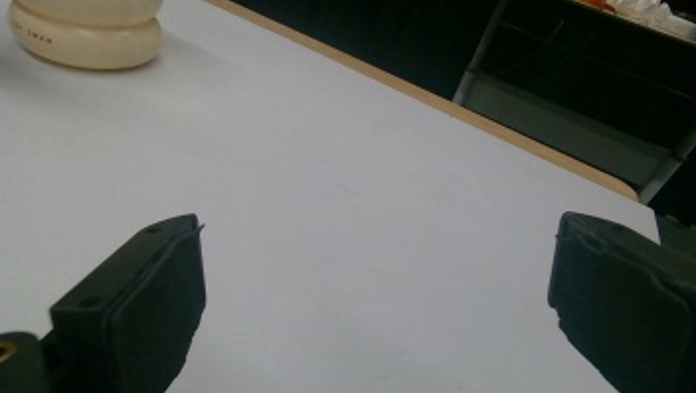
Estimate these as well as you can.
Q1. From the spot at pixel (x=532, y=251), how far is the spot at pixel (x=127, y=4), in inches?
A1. 12.6 in.

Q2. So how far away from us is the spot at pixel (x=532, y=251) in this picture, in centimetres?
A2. 28.0 cm.

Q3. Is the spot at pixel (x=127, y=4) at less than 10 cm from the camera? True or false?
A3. False.

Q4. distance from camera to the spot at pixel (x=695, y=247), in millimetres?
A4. 1813 mm.

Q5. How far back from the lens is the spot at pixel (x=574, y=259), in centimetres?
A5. 8.9 cm.

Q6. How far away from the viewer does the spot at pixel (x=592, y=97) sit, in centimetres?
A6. 155.9 cm.

